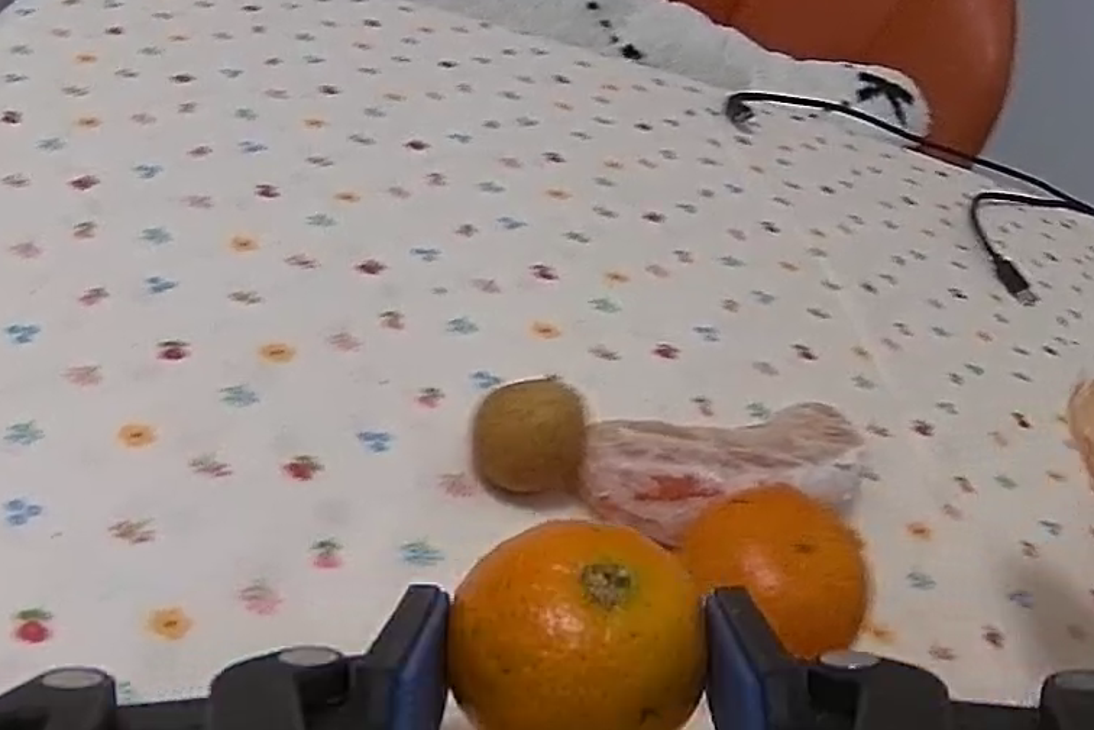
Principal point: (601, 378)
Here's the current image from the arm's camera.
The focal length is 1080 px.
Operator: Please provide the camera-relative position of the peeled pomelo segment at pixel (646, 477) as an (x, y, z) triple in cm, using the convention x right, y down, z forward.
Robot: (1.3, 2.7, 23.8)
